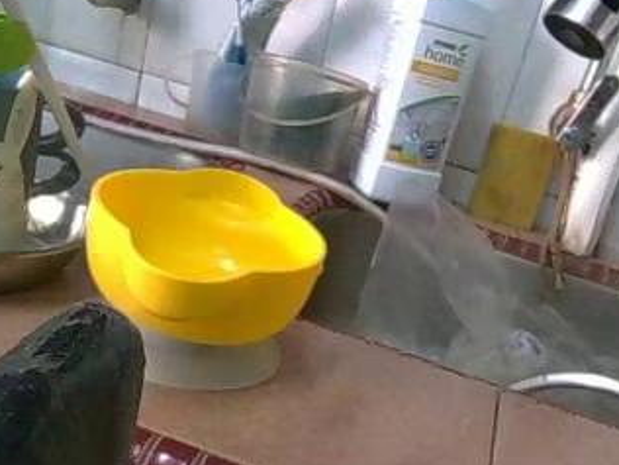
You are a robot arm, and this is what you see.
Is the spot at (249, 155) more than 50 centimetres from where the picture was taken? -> Yes.
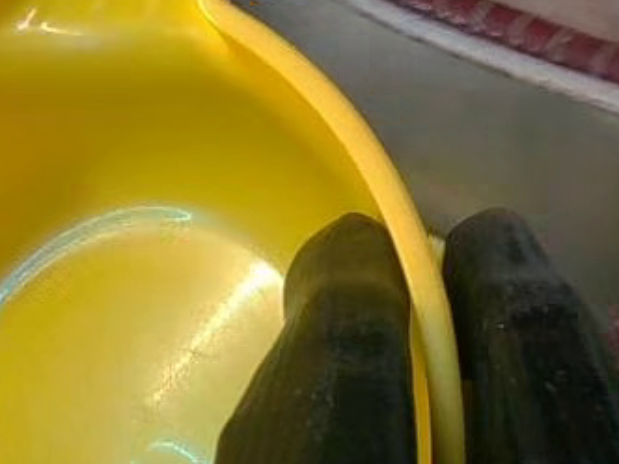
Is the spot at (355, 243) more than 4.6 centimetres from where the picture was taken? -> Yes.
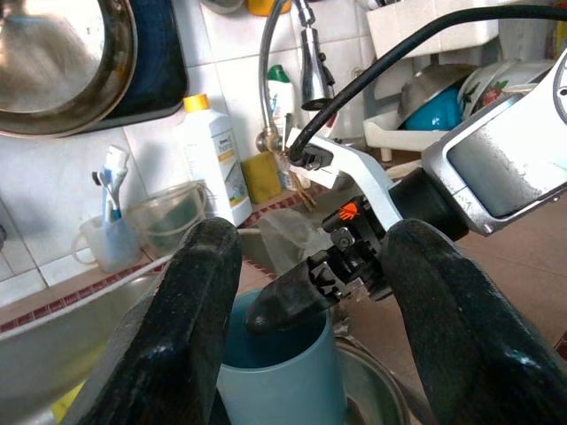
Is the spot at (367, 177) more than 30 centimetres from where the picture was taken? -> No.
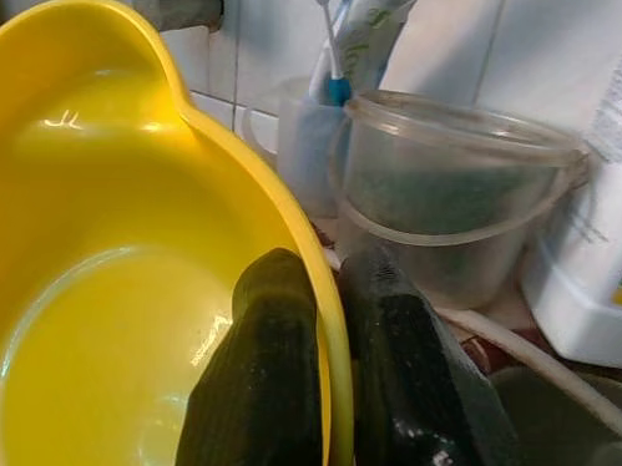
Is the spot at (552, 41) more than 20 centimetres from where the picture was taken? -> Yes.
